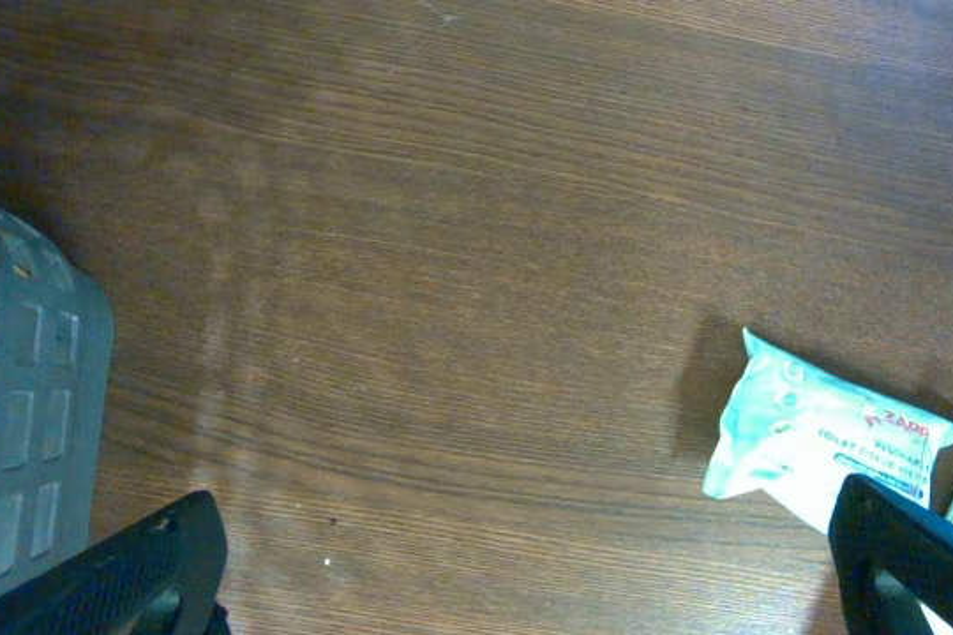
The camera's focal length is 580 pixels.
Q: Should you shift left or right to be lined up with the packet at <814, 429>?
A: Right!
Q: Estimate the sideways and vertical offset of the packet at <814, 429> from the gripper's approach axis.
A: It's 13.9 cm to the right and 8.9 cm down.
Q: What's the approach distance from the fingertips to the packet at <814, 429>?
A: It's 14.3 cm.
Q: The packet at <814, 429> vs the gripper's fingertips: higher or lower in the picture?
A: In the picture, the packet at <814, 429> appears higher than the gripper's fingertips.
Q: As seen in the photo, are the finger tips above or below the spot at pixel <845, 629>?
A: In the photo, the finger tips are above the spot at pixel <845, 629>.
